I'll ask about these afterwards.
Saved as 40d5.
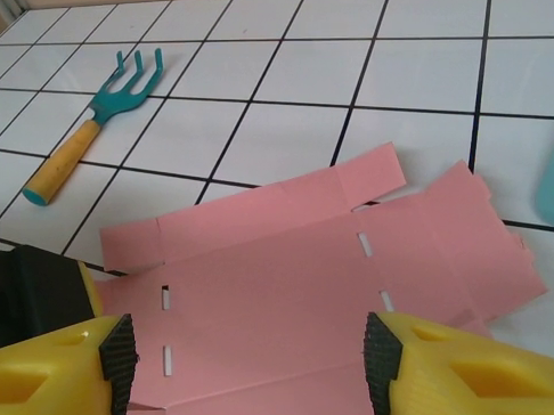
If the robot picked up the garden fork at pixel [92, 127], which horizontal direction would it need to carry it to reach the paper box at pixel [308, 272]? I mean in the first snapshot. Right
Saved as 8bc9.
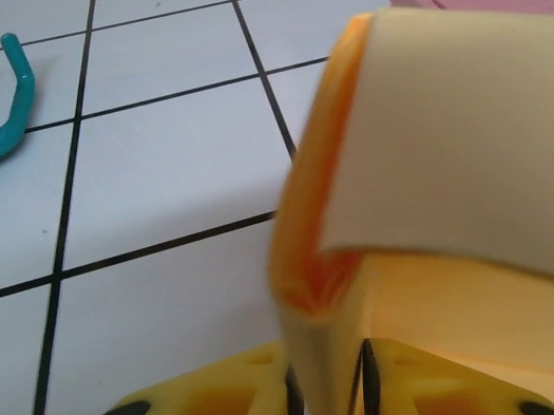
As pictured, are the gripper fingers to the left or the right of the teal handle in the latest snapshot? Right
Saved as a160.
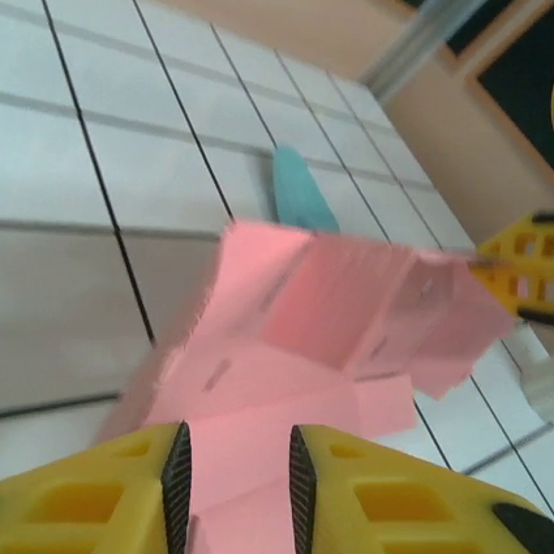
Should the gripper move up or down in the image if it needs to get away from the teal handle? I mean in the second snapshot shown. Down
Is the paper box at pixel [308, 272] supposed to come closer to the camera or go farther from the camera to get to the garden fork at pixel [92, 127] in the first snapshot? Farther
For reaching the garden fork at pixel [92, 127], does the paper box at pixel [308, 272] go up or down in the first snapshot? Up
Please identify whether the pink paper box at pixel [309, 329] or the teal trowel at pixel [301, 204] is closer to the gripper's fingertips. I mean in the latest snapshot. The pink paper box
